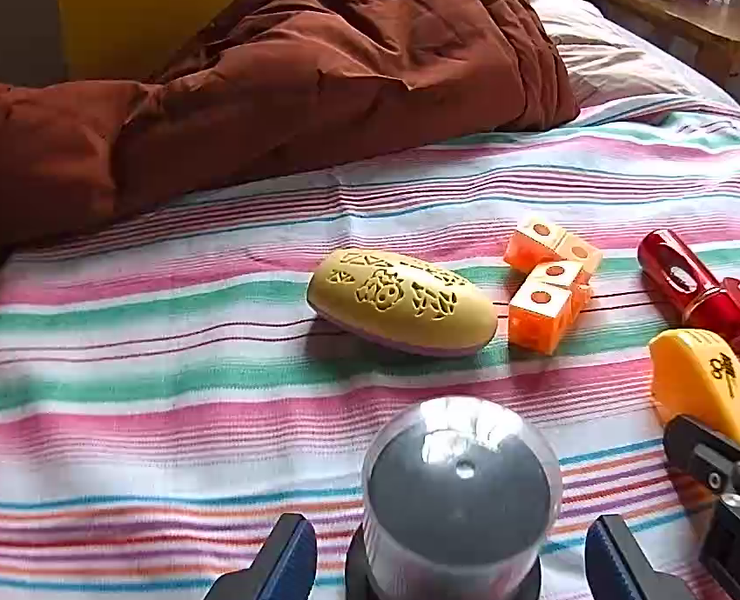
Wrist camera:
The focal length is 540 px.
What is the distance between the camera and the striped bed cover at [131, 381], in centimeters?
Estimated at 20.2 cm.
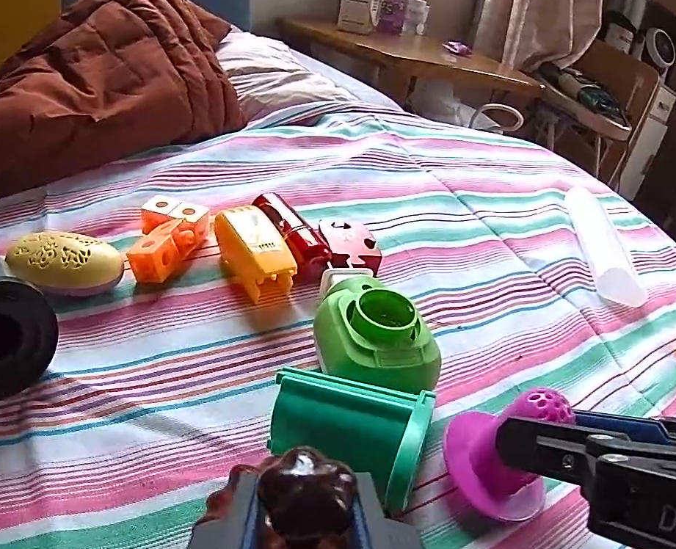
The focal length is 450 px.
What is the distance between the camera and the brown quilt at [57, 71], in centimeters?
Estimated at 35.0 cm.
